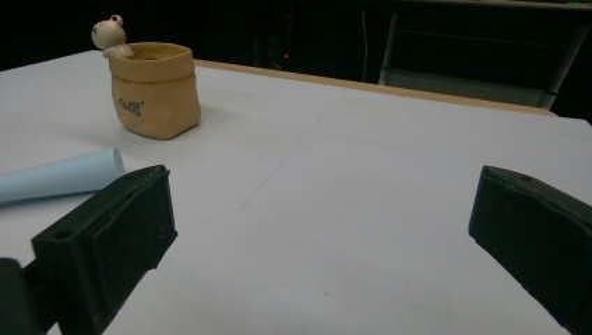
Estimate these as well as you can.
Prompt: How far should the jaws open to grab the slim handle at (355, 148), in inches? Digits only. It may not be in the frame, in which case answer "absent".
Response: absent

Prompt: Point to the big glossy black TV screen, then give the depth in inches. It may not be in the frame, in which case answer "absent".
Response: absent

